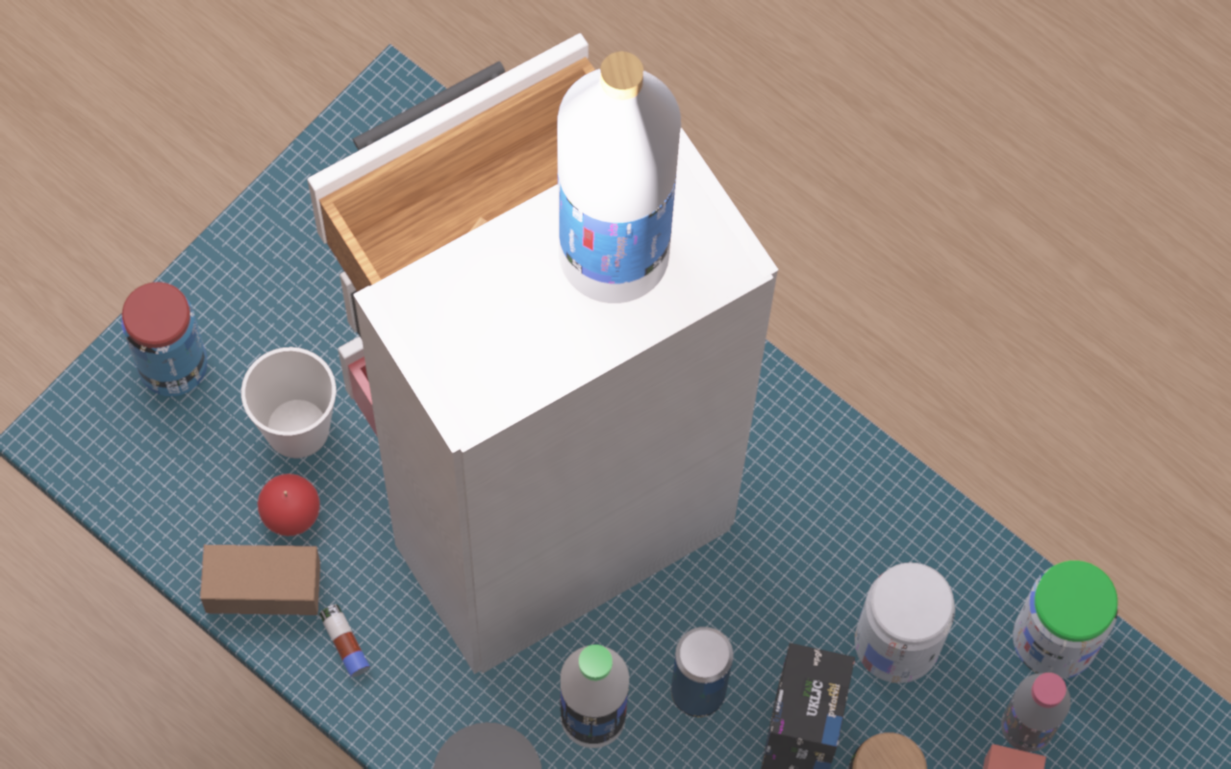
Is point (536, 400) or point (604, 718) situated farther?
point (604, 718)

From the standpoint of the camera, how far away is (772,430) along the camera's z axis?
2.96m

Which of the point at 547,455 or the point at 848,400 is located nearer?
the point at 547,455

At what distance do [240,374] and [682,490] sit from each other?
52.0 cm

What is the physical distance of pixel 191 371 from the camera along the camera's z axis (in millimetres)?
2918

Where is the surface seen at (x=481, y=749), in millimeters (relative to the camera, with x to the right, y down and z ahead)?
(-128, 348, 2829)

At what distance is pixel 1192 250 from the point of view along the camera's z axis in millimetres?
3749

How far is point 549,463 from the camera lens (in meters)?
2.42

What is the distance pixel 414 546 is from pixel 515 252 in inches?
20.49

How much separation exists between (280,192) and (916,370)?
980 mm

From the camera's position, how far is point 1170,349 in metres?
3.70

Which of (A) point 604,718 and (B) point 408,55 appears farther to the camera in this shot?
(B) point 408,55

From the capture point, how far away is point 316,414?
294.9 cm

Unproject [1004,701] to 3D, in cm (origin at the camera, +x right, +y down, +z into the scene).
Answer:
(37.5, 30.5, 285.9)

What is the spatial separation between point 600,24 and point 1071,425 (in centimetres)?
80.2

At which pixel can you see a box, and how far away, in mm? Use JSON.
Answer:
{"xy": [261, 580], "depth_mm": 2838}

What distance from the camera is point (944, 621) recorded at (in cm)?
274.4

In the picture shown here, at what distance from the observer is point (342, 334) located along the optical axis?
2.98 m
